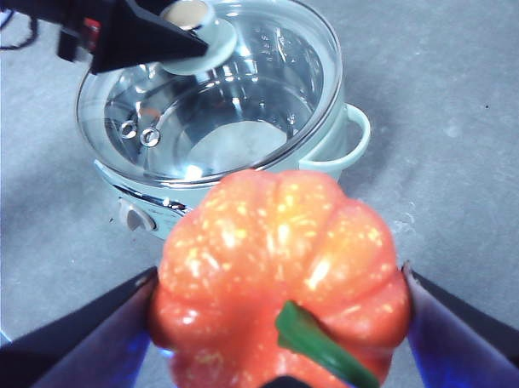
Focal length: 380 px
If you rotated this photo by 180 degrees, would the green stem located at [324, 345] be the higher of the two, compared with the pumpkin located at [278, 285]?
Yes
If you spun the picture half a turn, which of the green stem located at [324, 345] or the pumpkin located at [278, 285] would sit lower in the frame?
The pumpkin
